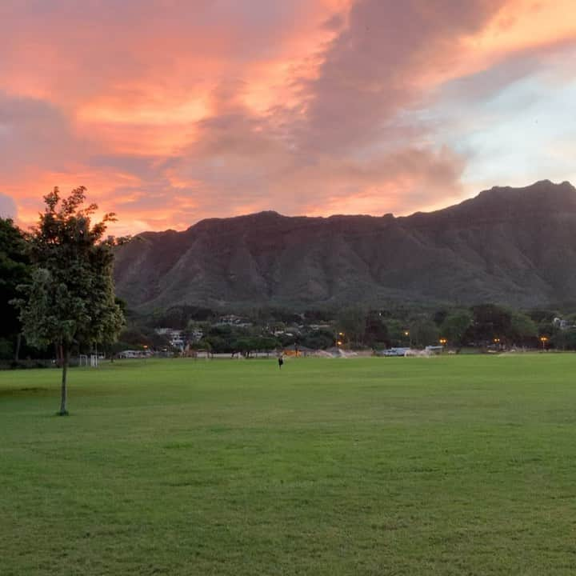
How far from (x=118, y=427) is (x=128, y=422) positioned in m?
1.24

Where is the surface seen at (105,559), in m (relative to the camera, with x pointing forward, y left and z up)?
(7.45, 1.97, -2.92)

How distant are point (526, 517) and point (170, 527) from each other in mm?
4428

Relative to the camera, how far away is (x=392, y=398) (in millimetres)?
26188

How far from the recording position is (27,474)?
1184 centimetres

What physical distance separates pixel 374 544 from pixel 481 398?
62.0 feet

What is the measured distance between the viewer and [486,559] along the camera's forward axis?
23.8 ft

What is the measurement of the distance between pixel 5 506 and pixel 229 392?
2299 cm

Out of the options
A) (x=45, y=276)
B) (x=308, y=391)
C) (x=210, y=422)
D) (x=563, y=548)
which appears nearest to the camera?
(x=563, y=548)

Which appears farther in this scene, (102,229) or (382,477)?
(102,229)

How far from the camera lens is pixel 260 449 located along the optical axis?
45.9 ft

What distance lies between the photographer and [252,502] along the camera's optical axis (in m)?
9.63

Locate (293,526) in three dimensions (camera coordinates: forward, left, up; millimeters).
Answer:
(8484, -64, -2913)

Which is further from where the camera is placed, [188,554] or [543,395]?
[543,395]

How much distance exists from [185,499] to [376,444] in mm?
5554

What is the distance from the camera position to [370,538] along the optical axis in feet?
26.0

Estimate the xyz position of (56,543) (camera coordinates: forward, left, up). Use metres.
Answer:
(7.99, 2.67, -2.95)

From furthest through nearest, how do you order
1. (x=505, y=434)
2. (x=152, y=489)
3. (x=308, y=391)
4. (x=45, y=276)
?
(x=308, y=391) > (x=45, y=276) > (x=505, y=434) > (x=152, y=489)

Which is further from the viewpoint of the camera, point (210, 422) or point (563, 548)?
point (210, 422)

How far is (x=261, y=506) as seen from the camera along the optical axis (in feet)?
30.8

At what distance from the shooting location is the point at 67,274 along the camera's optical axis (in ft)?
76.5

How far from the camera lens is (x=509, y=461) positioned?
12.2m

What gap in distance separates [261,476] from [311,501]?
180 centimetres
